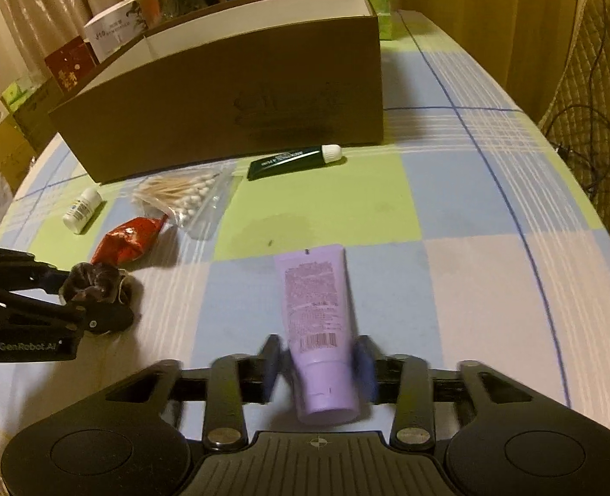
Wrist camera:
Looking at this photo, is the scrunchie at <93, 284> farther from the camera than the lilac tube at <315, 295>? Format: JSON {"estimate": true}
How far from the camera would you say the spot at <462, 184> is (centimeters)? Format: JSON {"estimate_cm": 23.0}
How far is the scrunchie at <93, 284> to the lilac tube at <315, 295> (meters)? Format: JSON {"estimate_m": 0.163}
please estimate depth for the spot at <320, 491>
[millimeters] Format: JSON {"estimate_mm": 41}
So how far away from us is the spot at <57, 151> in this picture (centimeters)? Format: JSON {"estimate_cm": 46.2}
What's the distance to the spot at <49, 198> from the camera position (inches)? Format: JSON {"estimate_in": 14.4}
